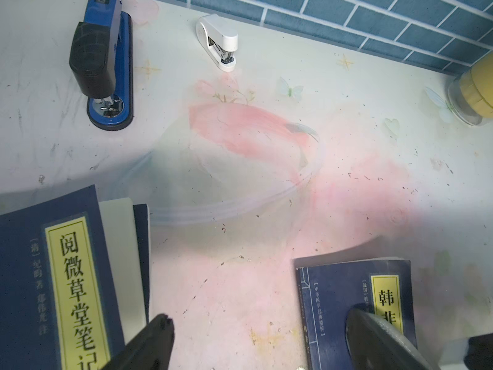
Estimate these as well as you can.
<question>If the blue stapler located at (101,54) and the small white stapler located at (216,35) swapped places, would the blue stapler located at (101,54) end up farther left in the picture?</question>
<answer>no</answer>
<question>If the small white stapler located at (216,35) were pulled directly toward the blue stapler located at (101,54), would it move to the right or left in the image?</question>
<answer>left</answer>
